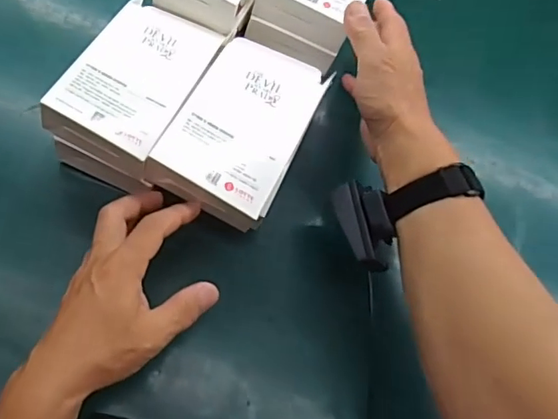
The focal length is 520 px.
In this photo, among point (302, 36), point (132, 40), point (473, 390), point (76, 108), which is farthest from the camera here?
point (302, 36)

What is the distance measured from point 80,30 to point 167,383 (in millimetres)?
360

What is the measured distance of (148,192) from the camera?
0.425 meters

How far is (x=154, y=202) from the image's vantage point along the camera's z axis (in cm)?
41.9

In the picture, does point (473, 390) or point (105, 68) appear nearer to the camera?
point (473, 390)

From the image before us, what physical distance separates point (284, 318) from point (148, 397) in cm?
12.7

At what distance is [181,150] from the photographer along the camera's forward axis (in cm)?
39.5

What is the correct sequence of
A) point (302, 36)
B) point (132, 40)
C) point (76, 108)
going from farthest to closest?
point (302, 36)
point (132, 40)
point (76, 108)

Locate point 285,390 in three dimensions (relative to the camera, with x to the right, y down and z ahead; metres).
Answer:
(0.001, 0.138, 0.437)

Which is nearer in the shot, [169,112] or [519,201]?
[169,112]

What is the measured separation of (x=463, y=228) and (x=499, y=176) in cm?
20.3

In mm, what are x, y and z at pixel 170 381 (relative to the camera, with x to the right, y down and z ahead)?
(-86, 129, 411)

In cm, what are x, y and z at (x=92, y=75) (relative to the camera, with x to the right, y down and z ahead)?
(-15.3, -11.0, 39.8)

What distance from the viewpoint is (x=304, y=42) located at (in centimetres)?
51.5

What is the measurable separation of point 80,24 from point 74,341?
0.344 meters

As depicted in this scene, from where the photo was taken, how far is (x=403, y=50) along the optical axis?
0.452m

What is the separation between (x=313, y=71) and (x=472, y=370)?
0.279 meters

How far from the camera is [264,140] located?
413 mm

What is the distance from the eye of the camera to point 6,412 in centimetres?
32.1

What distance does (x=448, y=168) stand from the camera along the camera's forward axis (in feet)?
1.301

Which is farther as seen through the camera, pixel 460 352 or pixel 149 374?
pixel 149 374

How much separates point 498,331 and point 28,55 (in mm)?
468

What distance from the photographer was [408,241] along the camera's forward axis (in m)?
0.407
